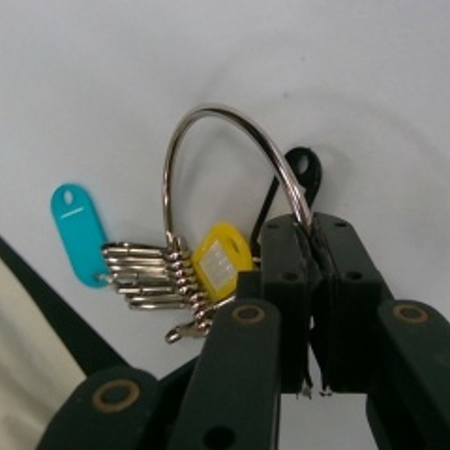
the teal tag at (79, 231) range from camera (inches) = 7.2
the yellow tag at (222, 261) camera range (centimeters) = 15.9
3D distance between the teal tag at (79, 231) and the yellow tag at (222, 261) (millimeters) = 72
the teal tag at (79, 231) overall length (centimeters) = 4.9
